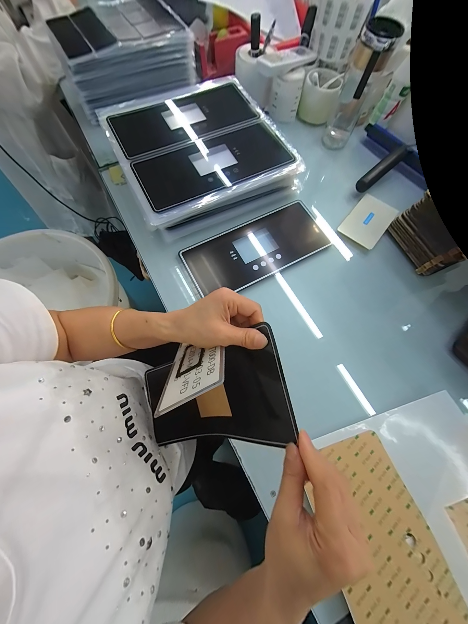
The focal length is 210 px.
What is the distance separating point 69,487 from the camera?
0.155 metres

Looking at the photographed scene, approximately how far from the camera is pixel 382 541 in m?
0.266

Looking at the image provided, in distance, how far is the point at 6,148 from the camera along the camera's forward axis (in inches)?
28.24

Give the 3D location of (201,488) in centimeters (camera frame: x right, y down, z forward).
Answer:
(-10.1, 55.6, 66.5)

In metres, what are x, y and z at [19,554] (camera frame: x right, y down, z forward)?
(-0.124, 0.140, 0.122)

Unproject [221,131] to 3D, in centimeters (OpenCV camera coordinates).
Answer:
(-2.5, -36.6, 42.7)

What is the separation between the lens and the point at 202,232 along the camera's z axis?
0.422 meters

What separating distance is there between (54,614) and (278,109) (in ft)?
2.657

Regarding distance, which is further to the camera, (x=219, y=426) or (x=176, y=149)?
(x=219, y=426)

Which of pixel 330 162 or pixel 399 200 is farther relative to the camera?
pixel 330 162

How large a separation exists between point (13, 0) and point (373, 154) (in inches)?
50.16

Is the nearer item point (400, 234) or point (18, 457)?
point (18, 457)

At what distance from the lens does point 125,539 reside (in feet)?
0.549

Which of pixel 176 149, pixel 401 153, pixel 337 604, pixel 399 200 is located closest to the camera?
pixel 337 604

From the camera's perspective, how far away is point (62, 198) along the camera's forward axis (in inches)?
33.66

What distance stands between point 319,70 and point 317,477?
79.7cm

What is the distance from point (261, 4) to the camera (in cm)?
59.6

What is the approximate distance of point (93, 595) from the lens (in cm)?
13.9

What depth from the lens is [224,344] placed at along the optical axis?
0.232 meters

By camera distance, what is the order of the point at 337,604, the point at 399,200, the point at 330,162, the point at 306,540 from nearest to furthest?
the point at 306,540 → the point at 337,604 → the point at 399,200 → the point at 330,162

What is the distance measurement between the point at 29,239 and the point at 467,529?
3.802 feet

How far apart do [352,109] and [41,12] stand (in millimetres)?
801

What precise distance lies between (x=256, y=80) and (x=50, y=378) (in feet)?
2.339
